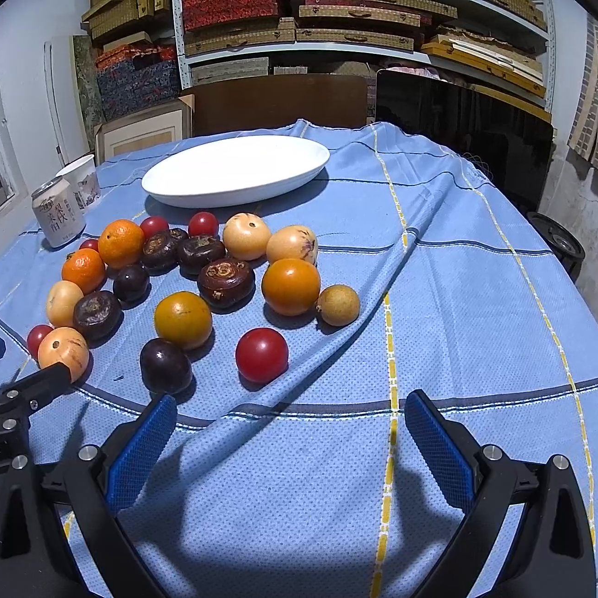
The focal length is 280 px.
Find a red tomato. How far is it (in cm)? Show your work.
Position in the image: (262, 352)
Edges: (261, 327), (261, 383)
Span in the image = 383 - 327 = 56 px
Actual span ≈ 3.0 cm
Depth = focal length × actual span / span in the image = 280 × 3.0 / 56 = 15.0 cm
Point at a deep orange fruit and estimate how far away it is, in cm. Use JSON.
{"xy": [122, 239], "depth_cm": 21.1}
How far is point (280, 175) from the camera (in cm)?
34.7
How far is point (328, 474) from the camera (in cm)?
12.1
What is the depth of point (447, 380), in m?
0.150
